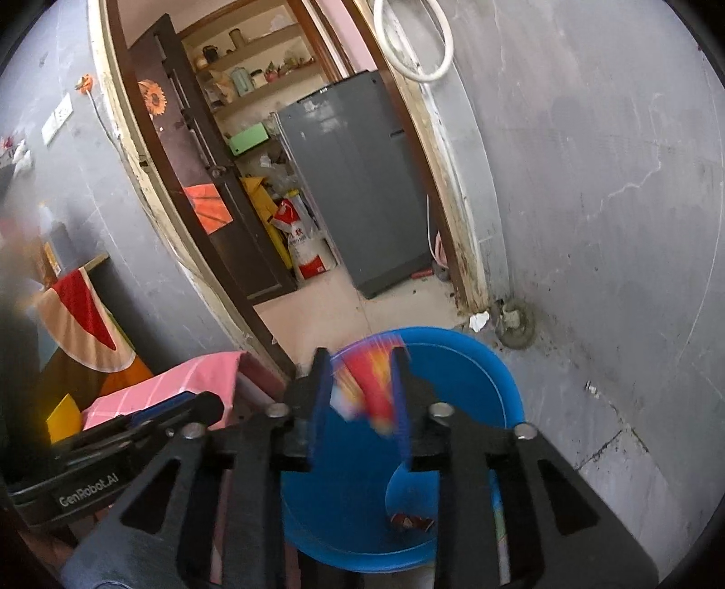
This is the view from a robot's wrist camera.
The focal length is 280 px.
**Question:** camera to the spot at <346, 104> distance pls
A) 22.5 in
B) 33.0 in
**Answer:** B

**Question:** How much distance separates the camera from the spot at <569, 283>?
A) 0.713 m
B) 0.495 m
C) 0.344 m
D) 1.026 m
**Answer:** B

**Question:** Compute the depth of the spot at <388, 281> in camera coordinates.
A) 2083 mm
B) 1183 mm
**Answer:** B

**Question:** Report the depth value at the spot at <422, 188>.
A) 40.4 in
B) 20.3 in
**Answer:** A

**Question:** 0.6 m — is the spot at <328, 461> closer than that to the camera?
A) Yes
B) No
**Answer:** A

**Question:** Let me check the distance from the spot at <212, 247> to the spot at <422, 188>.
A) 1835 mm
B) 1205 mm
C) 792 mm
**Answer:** C

